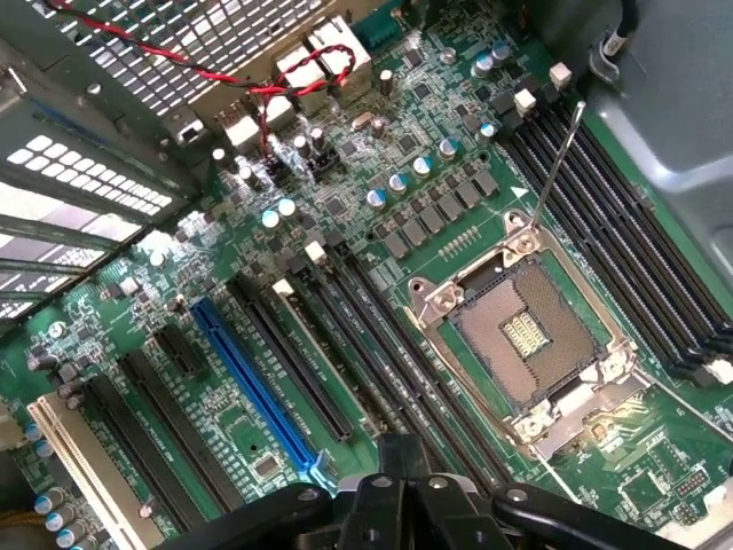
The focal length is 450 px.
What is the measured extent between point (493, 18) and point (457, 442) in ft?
0.67

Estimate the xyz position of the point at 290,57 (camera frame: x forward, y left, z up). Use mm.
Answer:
(190, 32, 94)

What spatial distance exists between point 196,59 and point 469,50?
12.9cm

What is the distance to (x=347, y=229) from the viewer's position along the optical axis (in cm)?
21.5

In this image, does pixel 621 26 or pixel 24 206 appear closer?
pixel 24 206

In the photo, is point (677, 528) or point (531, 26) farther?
point (531, 26)

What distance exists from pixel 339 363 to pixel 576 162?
0.15 m

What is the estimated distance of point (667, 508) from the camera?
8.22 inches

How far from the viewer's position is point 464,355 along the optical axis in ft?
0.70

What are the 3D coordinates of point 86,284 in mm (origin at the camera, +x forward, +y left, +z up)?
(215, 134, -2)

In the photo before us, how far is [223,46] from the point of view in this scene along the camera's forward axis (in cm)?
16.7

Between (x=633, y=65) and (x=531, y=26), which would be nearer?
(x=633, y=65)

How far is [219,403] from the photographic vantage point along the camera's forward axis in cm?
21.3

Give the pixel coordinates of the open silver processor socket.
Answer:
(527, 339)

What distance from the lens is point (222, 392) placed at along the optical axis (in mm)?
213

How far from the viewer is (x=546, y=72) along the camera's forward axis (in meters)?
0.22

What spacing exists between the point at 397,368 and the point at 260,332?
6.5cm

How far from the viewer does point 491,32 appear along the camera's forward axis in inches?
8.62
